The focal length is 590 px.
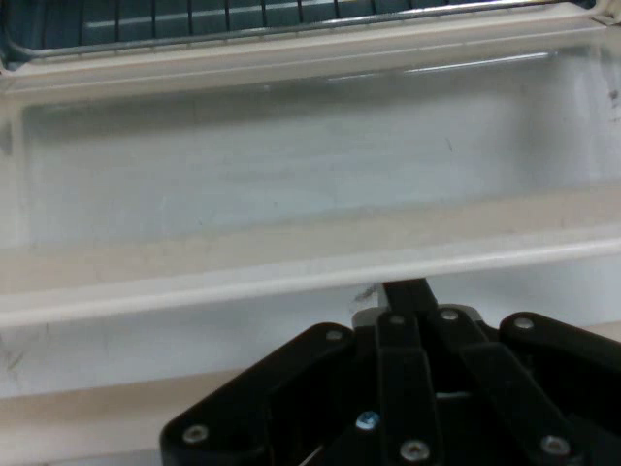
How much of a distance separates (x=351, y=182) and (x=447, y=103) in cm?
8.2

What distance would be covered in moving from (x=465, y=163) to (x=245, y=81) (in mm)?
149

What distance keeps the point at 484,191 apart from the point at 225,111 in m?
0.171

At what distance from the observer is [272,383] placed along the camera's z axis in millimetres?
123

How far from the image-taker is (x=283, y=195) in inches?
14.22

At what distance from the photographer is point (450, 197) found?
0.356m

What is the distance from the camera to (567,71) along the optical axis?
382mm

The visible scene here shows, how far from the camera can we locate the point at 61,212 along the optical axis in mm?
361

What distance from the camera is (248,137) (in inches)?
14.73

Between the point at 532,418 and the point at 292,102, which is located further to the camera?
the point at 292,102

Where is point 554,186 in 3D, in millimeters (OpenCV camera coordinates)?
(147, -27, 357)

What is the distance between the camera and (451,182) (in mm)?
360

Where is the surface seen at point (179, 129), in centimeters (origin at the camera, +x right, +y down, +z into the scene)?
(-8.4, -6.6, 37.7)

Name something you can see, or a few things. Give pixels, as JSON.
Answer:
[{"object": "handle", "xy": [291, 278]}, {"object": "oven rack", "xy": [193, 15]}, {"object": "door glass", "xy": [291, 165]}]

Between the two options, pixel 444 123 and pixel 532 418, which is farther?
pixel 444 123

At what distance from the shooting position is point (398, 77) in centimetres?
38.4

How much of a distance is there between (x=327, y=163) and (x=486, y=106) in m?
0.108
